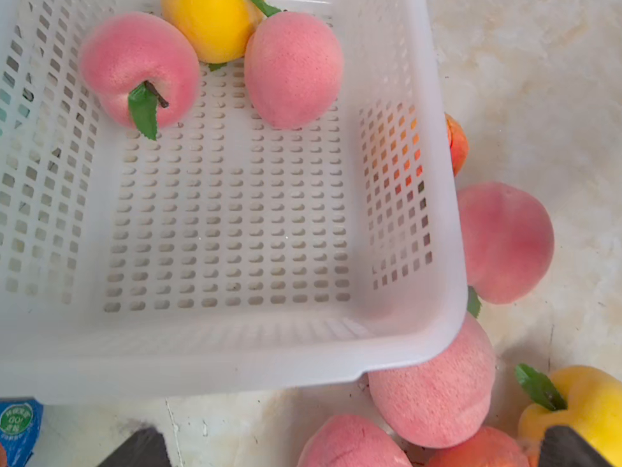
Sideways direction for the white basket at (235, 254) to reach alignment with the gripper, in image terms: right.
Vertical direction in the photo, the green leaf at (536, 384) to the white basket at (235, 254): up.
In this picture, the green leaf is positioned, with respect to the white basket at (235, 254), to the right.
